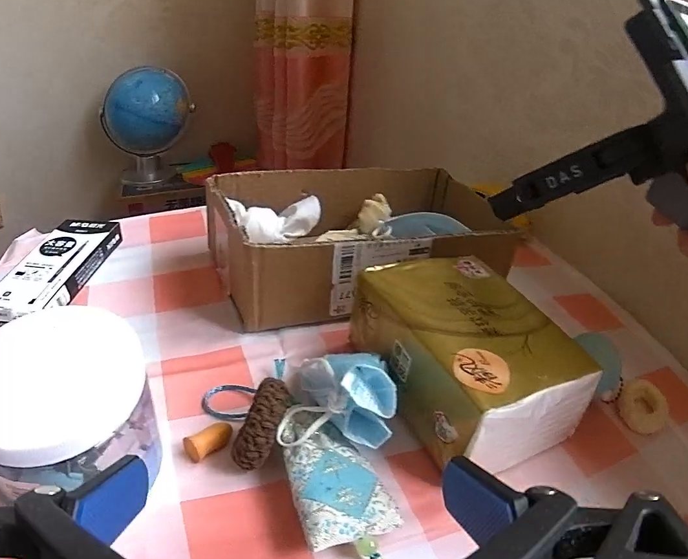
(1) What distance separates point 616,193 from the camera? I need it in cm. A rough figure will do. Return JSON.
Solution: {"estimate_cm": 42}
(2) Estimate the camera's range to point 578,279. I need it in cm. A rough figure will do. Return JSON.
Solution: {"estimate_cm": 45}
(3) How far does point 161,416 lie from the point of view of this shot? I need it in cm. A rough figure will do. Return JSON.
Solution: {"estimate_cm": 25}
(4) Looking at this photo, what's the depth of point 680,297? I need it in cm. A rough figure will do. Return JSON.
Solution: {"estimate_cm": 36}
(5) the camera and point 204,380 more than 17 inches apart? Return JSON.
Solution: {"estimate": false}
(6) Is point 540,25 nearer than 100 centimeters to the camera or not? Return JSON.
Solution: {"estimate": true}
